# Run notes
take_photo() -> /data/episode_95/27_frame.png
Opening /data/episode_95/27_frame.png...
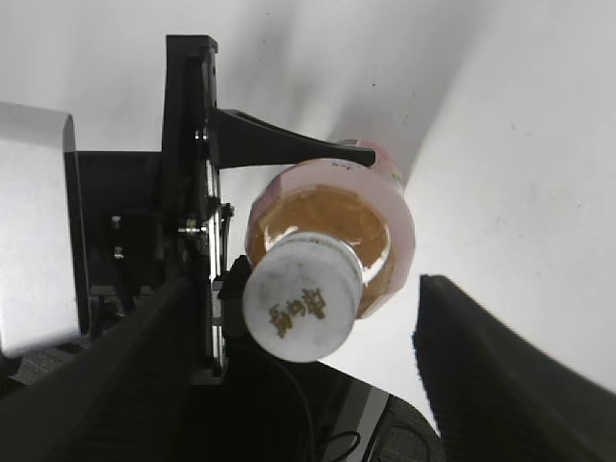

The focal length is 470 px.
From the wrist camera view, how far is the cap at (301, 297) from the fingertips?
1.1cm.
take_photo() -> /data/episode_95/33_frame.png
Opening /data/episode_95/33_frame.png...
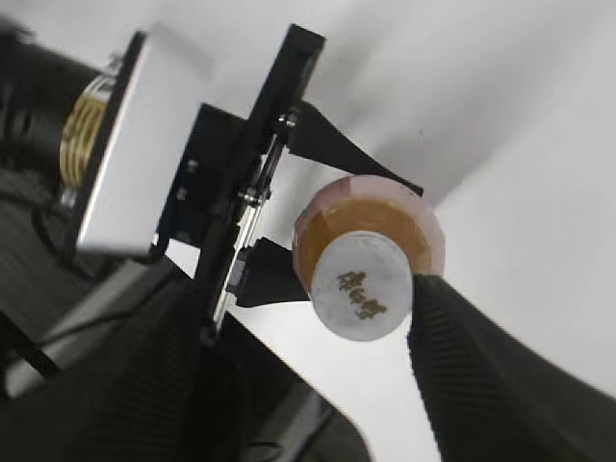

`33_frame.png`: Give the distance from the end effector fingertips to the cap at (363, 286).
1.9cm.
